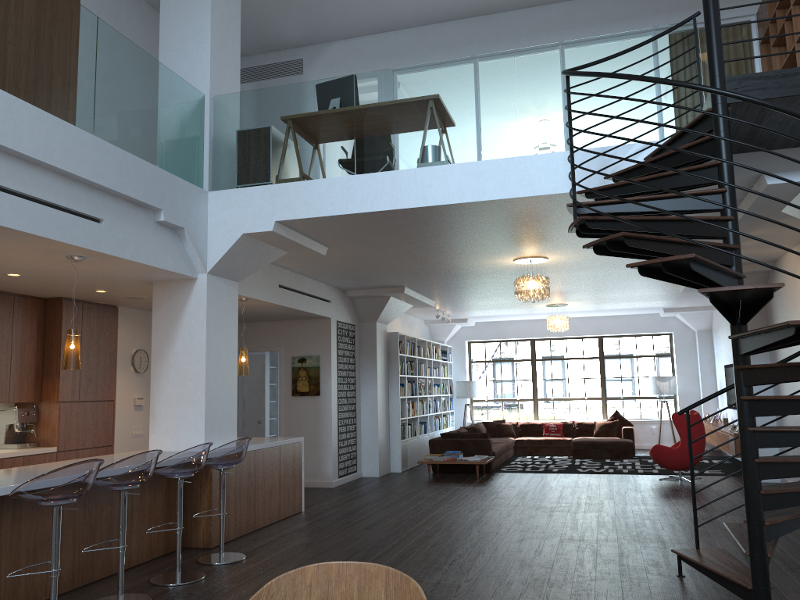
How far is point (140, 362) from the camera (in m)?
8.859
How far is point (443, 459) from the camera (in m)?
11.136
